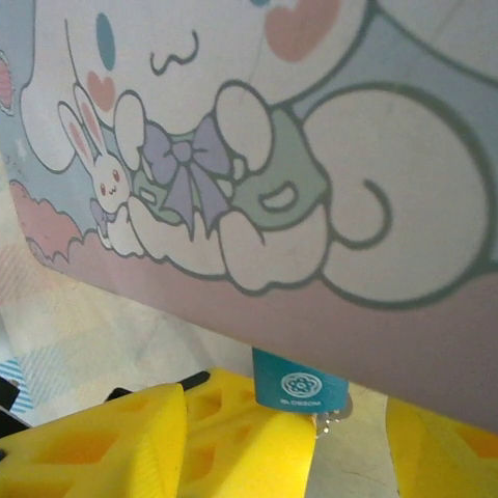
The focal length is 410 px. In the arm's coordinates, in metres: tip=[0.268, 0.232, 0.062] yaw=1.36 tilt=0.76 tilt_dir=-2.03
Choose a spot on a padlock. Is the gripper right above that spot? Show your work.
Padlock: pixel (300, 381)
Spot straight below the gripper: (395, 325)
Offset right in the picture ≈ -0.003 m
Offset up in the picture ≈ -0.001 m
Picture right, in the arm's axes = (cos(yaw), sin(yaw)) = (cos(1.36), sin(1.36)) = (0.209, 0.978)
Picture up, in the arm's axes = (-sin(yaw), cos(yaw)) = (-0.978, 0.209)
Move = offset right · picture right + offset up · picture up = -0.003 · (0.209, 0.978) + (-0.001) · (-0.978, 0.209) = (0.000, -0.003) m
Target = tip + move = (0.268, 0.232) + (0.000, -0.003) = (0.268, 0.229) m
Length of the move = √(0.000² + (-0.003)²) = 0.003 m
Lined up (within 0.02 m)? 0.003 < 0.02, so yes
